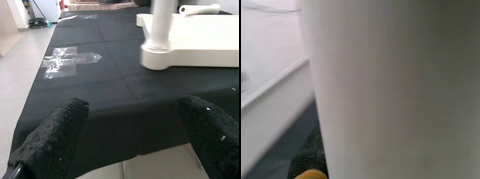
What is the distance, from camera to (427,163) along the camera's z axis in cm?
5.2

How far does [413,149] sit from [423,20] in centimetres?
3.0

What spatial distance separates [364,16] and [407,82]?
15 mm

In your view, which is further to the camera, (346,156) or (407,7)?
(346,156)

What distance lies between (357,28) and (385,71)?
0.40 inches

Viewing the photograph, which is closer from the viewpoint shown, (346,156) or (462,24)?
(462,24)

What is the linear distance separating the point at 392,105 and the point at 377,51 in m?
0.012

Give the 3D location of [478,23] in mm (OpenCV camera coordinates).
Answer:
(21, -12, 37)

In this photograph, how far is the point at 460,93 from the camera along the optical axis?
1.67 inches

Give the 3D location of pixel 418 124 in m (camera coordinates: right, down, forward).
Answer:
(0.013, 0.008, 0.046)

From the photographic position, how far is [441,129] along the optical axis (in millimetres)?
47

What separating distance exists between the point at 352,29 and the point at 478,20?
0.023 meters

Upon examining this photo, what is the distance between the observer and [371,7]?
3.9 centimetres

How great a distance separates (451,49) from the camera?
38 millimetres

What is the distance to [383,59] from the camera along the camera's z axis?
41 millimetres

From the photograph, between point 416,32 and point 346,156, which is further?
point 346,156

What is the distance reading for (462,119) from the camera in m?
0.046

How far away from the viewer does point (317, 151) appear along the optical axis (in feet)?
0.221

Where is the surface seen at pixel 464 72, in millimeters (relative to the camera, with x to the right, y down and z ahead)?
(20, -3, 40)

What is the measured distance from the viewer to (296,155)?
6.9 cm
